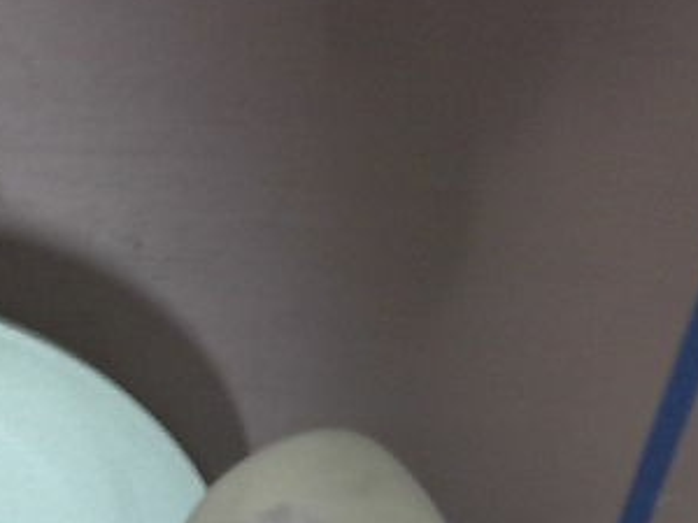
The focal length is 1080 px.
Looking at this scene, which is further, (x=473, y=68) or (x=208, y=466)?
(x=208, y=466)

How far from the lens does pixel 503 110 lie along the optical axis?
0.258 m

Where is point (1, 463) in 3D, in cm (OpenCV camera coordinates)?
(-9.4, 5.5, 28.3)

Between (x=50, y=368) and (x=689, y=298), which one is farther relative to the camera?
(x=689, y=298)

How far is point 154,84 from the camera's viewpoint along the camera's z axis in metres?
0.244

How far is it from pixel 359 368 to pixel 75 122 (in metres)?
0.099

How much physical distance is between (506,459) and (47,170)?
0.151 meters

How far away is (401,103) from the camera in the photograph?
0.254 metres

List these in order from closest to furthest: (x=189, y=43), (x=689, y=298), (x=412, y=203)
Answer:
(x=189, y=43)
(x=412, y=203)
(x=689, y=298)

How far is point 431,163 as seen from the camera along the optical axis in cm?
26.2

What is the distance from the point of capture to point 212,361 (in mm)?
281

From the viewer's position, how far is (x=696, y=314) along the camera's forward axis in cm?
29.3

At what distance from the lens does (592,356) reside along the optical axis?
29.5 centimetres

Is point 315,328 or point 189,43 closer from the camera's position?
point 189,43

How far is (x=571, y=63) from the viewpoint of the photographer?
0.255 meters

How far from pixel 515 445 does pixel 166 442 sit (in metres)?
0.103

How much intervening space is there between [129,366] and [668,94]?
14.8 centimetres

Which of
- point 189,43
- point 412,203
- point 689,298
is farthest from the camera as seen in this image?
point 689,298

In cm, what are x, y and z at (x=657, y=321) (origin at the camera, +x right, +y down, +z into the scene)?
(8.1, 1.6, 29.3)

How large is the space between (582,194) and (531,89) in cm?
3.1

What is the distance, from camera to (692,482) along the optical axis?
32.1 cm

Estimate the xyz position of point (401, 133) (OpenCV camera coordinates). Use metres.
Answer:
(0.012, -0.030, 0.258)

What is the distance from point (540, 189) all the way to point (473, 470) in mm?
88
